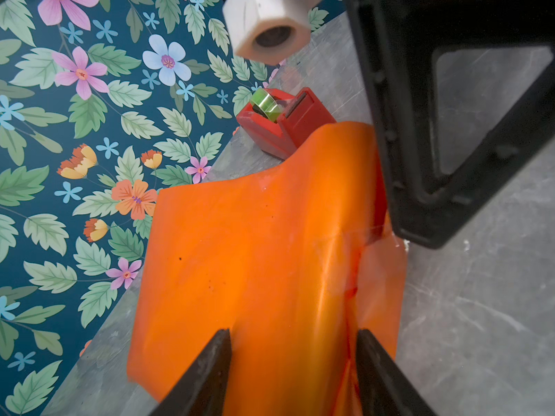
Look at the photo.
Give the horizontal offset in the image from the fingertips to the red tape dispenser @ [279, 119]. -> In the left-right direction, the red tape dispenser @ [279, 119] is displaced from the claw by 1.9 centimeters left.
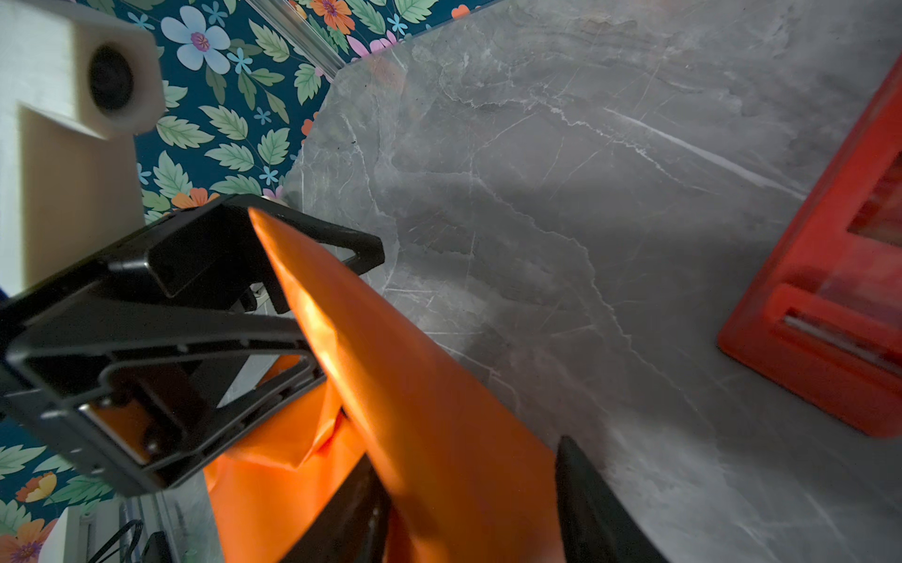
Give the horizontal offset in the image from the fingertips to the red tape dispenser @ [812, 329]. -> In the left-right direction, the red tape dispenser @ [812, 329] is displaced from the claw by 11.3 centimeters right.
